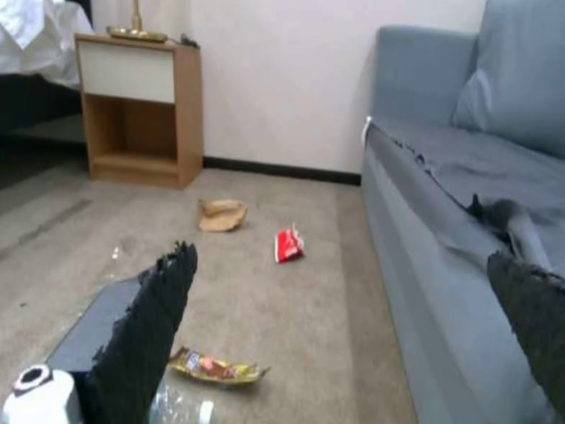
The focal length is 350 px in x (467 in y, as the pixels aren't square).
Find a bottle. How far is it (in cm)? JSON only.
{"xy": [170, 409], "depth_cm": 62.7}
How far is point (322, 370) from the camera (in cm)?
75.0
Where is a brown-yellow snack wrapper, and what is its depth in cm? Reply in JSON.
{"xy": [187, 361], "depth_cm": 70.3}
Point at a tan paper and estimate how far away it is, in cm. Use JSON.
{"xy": [221, 215], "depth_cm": 125.6}
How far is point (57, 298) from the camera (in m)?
0.842
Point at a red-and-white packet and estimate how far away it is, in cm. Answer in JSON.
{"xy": [288, 240], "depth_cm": 116.7}
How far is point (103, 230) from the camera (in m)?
1.142
